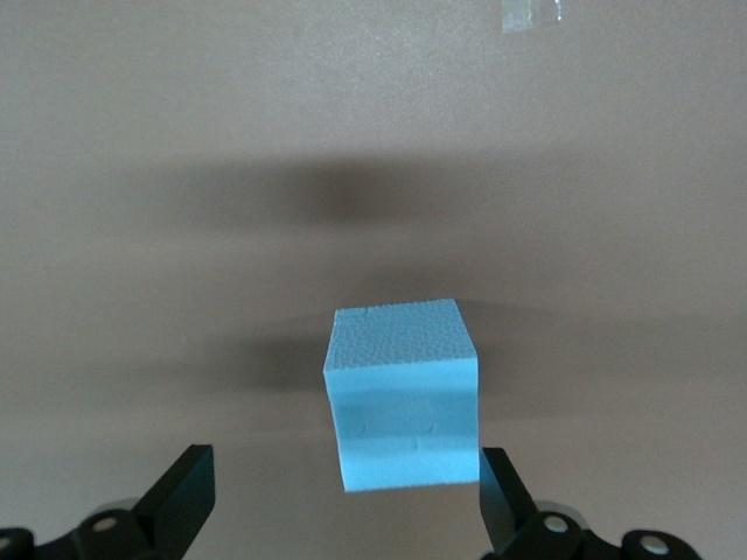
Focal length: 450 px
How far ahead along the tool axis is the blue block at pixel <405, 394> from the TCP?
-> 1.4 cm
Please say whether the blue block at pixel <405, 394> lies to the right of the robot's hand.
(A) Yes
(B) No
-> (A)
